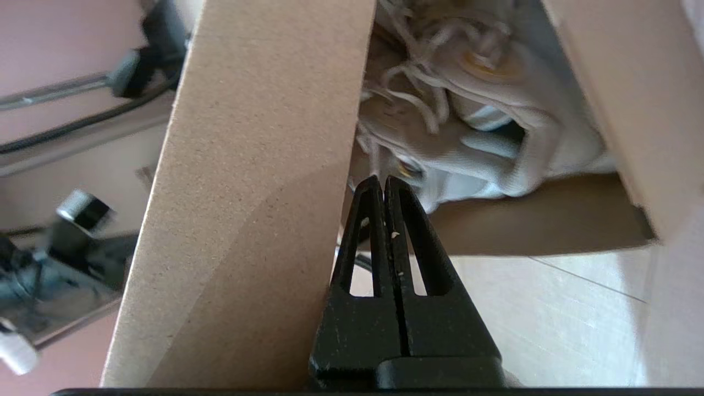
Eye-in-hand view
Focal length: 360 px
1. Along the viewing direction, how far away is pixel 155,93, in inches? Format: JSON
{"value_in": 45.3}
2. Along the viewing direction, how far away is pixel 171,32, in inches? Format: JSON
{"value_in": 41.4}
